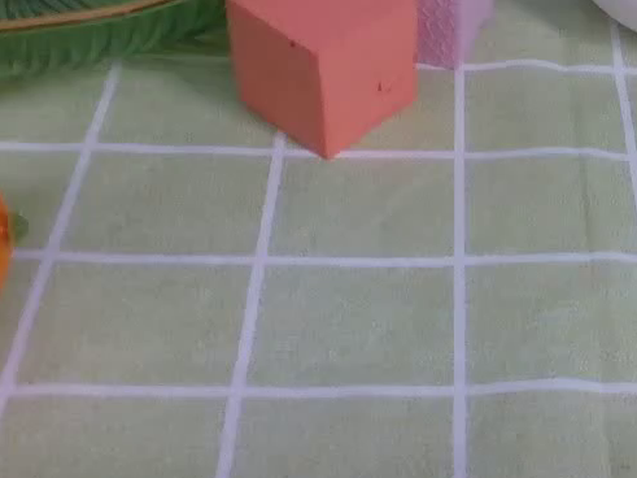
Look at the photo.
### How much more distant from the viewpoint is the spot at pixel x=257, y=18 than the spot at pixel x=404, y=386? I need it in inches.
approximately 1.6 in

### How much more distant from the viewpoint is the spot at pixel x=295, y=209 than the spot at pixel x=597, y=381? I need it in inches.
approximately 1.8 in

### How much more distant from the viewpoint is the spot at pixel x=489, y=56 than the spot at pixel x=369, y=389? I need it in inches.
approximately 3.2 in

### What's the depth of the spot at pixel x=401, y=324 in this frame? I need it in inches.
approximately 10.9 in

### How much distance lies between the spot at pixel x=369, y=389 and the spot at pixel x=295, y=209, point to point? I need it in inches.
approximately 2.4 in

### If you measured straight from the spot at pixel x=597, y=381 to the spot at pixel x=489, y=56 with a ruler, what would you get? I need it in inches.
approximately 4.8 in

